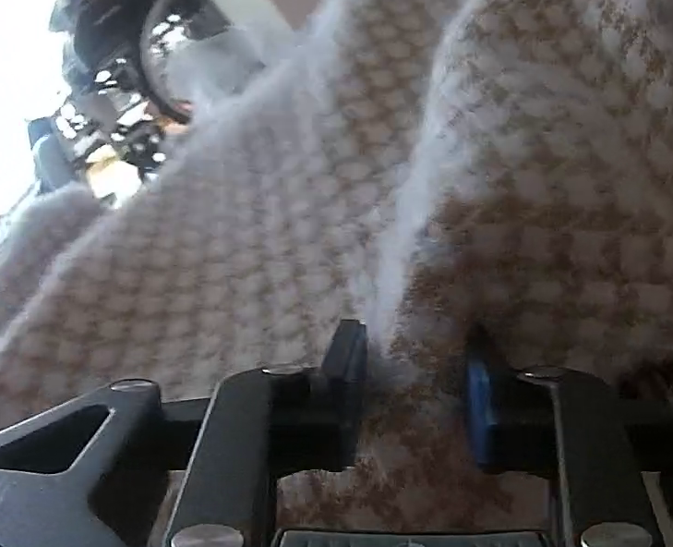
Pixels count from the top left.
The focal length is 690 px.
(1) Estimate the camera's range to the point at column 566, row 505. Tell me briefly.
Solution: Around 2.7in.
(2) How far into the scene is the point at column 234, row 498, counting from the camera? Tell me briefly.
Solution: Estimated at 2.9in.
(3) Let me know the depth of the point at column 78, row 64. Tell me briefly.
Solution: Roughly 72.0in from the viewpoint.
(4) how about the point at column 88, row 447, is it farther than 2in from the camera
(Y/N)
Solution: Y.
